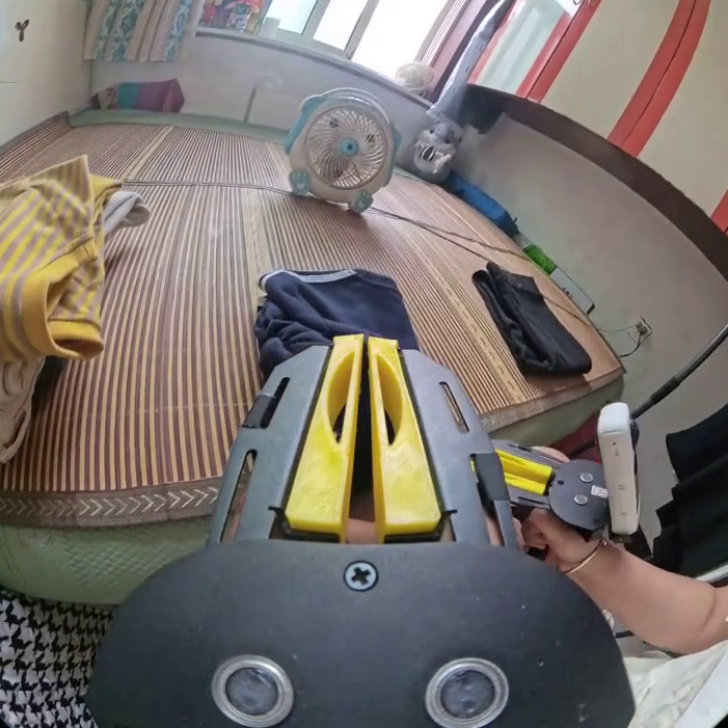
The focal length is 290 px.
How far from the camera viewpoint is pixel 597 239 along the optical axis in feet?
3.991

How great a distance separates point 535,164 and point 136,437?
2.202 meters

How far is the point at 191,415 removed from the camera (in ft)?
0.949

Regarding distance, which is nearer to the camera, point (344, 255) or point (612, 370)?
point (344, 255)

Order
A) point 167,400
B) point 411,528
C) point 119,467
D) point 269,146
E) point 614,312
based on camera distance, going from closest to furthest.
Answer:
point 411,528 → point 119,467 → point 167,400 → point 269,146 → point 614,312

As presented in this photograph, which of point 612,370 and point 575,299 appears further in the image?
point 575,299

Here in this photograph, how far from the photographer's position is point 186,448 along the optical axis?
0.882ft

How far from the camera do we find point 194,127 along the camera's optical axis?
939 mm

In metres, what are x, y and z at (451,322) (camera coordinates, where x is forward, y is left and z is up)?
(0.627, -0.194, 0.092)

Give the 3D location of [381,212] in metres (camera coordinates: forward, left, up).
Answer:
(0.916, -0.060, 0.517)

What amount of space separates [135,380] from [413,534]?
13.83 inches

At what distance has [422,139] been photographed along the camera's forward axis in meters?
1.570

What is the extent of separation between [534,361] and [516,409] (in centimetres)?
14.5

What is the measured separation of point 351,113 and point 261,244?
49.9 cm

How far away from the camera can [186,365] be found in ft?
1.048

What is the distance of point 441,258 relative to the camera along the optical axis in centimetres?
83.4

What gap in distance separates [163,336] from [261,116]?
5.567ft

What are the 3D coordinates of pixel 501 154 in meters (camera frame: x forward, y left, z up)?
(1.552, -0.941, 1.428)

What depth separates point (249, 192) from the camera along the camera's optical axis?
0.647 m

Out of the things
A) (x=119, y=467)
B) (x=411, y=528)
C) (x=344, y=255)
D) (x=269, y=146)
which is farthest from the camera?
(x=269, y=146)

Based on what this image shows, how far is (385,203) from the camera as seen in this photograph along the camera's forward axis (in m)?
1.005

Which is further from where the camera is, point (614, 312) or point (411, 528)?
point (614, 312)

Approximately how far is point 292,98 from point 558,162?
1.633 m
